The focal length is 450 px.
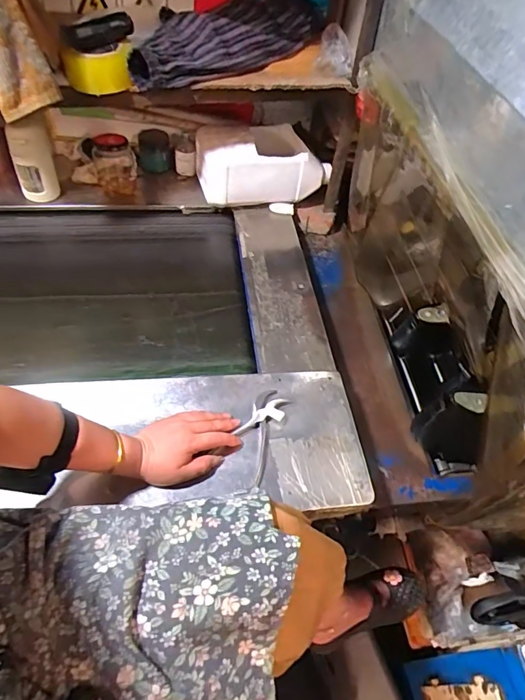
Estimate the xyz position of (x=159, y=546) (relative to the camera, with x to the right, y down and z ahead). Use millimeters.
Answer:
(-105, 200, 461)

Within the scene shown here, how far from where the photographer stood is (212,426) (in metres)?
0.65

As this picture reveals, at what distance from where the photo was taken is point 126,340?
0.77m

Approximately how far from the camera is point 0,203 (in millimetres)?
948

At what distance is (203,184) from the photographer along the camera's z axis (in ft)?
3.23

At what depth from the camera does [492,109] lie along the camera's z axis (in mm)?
511

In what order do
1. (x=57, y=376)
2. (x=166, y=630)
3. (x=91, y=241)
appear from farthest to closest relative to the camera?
(x=91, y=241) → (x=57, y=376) → (x=166, y=630)

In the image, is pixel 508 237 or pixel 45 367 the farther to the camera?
pixel 45 367

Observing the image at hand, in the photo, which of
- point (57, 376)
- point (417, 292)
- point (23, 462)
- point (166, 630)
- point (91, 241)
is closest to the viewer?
point (166, 630)

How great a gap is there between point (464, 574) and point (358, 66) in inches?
40.25

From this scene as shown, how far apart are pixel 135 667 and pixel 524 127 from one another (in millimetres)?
648

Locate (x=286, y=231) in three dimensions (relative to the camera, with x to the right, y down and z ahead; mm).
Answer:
(56, -277, 1058)

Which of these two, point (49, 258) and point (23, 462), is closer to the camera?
point (23, 462)

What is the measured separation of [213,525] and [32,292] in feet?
1.93

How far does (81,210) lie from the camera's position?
972 mm

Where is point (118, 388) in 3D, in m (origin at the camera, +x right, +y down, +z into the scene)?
(-0.218, 0.058, 0.686)

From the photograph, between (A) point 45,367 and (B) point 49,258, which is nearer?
(A) point 45,367

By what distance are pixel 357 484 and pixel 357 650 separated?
61.6 cm

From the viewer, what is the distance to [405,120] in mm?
708

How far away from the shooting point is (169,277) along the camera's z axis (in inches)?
34.39

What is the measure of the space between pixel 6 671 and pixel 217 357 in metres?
0.49

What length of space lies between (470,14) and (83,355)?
71.3cm

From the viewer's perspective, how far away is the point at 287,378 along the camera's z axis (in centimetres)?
73.2
